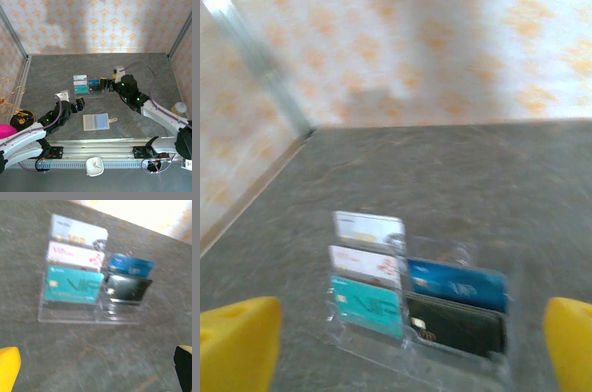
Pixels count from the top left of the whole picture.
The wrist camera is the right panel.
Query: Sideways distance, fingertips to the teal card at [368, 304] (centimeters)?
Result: 4.6 centimeters to the left
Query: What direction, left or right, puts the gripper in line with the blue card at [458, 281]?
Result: Right
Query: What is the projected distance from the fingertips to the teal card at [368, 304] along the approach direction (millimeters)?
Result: 174 millimeters
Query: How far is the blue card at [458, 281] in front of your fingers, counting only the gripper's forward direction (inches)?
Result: 5.7 inches
